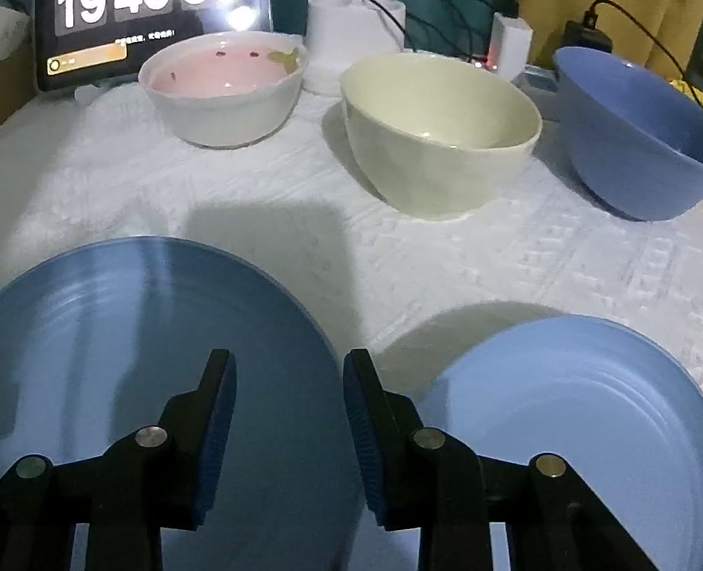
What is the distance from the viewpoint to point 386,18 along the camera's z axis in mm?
306

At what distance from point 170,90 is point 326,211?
157 mm

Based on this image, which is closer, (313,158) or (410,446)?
(410,446)

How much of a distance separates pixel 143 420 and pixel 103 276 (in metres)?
0.077

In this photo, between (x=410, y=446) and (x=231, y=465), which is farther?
(x=231, y=465)

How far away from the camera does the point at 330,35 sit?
31.5 centimetres

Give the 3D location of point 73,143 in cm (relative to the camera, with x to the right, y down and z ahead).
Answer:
(-22.2, -11.3, 26.1)

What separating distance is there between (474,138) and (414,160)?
0.102 metres

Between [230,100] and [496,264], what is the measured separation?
0.584 ft

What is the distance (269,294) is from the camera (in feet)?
0.562

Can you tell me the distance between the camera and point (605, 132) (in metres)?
0.204

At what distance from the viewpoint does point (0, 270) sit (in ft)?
0.604

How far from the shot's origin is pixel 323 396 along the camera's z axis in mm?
149

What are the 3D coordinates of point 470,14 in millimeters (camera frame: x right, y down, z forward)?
(138, -277, 351)

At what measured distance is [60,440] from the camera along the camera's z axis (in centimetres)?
13.3

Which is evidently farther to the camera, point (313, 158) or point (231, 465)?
point (313, 158)

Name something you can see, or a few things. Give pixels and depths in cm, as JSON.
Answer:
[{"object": "white textured cloth", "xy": [528, 250], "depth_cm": 22.9}]

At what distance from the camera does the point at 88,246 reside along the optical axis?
0.170 m
